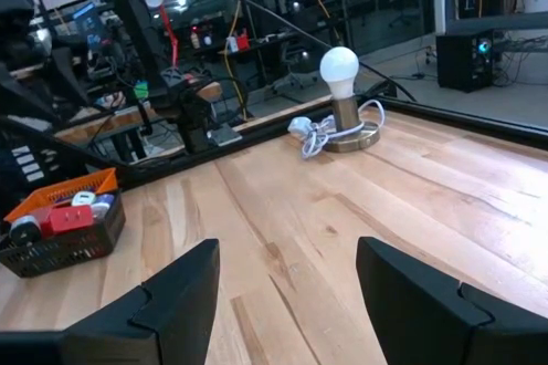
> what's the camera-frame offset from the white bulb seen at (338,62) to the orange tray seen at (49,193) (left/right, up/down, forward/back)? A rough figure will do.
Left: 49 cm, down: 21 cm, forward: 4 cm.
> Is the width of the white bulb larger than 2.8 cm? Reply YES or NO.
YES.
